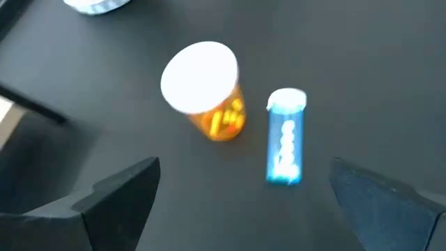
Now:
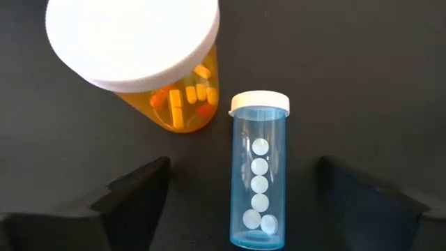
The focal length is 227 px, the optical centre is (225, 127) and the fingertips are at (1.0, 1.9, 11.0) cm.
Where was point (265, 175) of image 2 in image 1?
[293, 141]
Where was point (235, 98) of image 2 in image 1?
[271, 97]
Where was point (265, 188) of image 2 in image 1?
[292, 149]
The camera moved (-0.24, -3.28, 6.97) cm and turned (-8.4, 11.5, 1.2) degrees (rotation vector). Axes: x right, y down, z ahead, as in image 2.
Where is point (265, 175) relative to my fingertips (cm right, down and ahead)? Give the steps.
Match in image 1: (293, 141)
Lens distortion: small
Without the rotation = (293, 141) rotated by (8.4, -11.5, -1.2) degrees = (246, 107)
Parallax in y = 107 - 175 = -68 px
Pixels from centre = 107 - 127 = -20 px
Depth = (focal length · move down - pixels from centre · move ahead) / parallax = (227 · (-3.28) - (-20) · 6.97) / (-68) = (-744.56 - (-139.4)) / (-68) = -605.16 / (-68) = 8.9 cm
Right of the camera = (x - centre x) · depth / focal length = (265 - 225) · 8.9 / 227 = 1.6 cm
Down from the camera = (y - centre y) · depth / focal length = (175 - 127) · 8.9 / 227 = 1.9 cm
Offset = (right, down, depth) - fingertips = (1.6, 1.9, 8.9) - (1.0, 1.9, 11.0) = (0.6, 0.0, -2.1) cm
Is that point where the fingertips would close? yes
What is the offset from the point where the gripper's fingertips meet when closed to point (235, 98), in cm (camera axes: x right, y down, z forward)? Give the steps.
Match in image 1: (271, 97)
Lens distortion: small
Without the rotation = (271, 97) rotated by (8.4, -11.5, -1.2) degrees = (224, 63)
Parallax in y = 63 - 98 = -35 px
Pixels from centre = 63 - 127 = -64 px
Depth = (focal length · move down - pixels from centre · move ahead) / parallax = (227 · (-3.28) - (-64) · 6.97) / (-35) = (-744.56 - (-446.08)) / (-35) = -298.48 / (-35) = 8.5 cm
Right of the camera = (x - centre x) · depth / focal length = (235 - 225) · 8.5 / 227 = 0.4 cm
Down from the camera = (y - centre y) · depth / focal length = (98 - 127) · 8.5 / 227 = -1.1 cm
Offset = (right, down, depth) - fingertips = (0.4, -1.1, 8.5) - (1.0, 1.9, 11.0) = (-0.6, -3.0, -2.5) cm
Is that point where the fingertips would close? no
